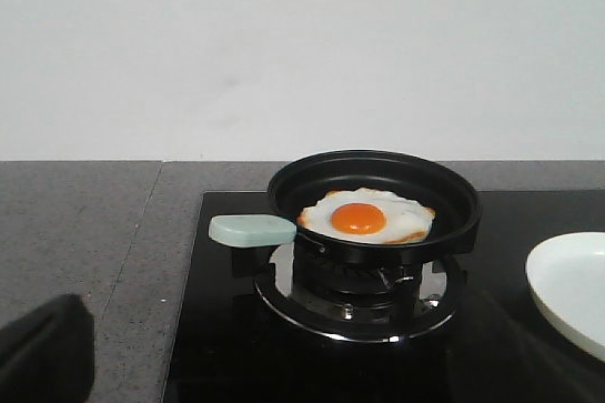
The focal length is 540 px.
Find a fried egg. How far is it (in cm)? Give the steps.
Pixel: (365, 214)
Endpoints: (308, 207), (431, 224)
Apparent size = √((431 - 308)² + (224 - 207)²) = 124 px
Actual size ≈ 9.8 cm
Distance = focal length × actual size / apparent size = 540 × 9.8 / 124 = 42.7 cm
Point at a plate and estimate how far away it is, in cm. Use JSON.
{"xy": [584, 275], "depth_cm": 47.6}
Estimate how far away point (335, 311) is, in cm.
42.1
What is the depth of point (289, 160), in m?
0.715
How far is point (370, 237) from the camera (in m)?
0.405
